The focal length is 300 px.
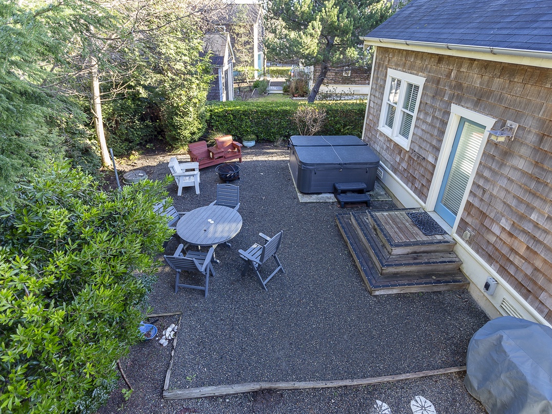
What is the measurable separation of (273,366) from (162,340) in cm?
166

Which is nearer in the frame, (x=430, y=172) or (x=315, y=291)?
(x=315, y=291)

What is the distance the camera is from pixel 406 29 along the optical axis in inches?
287

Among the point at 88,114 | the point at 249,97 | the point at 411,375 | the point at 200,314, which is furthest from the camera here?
the point at 249,97

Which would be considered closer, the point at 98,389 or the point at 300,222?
the point at 98,389

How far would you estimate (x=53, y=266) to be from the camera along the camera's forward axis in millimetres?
2421

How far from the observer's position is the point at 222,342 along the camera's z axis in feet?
14.4

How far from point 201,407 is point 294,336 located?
5.00ft

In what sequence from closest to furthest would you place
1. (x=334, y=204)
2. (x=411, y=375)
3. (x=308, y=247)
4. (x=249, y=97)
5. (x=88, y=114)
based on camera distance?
(x=411, y=375), (x=308, y=247), (x=334, y=204), (x=88, y=114), (x=249, y=97)

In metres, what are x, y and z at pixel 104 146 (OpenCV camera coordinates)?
(-5.38, -1.89, 9.65)

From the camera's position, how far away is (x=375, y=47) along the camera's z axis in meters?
9.03

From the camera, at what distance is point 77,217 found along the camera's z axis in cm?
294

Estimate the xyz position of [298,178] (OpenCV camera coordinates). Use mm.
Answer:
(617, -791, 8356)

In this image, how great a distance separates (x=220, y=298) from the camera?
5.14 m

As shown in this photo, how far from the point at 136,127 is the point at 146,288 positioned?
881 cm

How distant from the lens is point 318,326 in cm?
465

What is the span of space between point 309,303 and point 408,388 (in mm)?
1823

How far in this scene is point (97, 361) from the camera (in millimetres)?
2497

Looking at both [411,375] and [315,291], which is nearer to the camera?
[411,375]

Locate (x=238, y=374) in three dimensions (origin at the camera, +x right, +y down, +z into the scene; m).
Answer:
(-0.48, 2.19, 3.98)

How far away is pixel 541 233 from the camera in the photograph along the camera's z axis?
3890 millimetres

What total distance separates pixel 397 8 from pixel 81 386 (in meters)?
16.1

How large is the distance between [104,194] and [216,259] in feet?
10.3
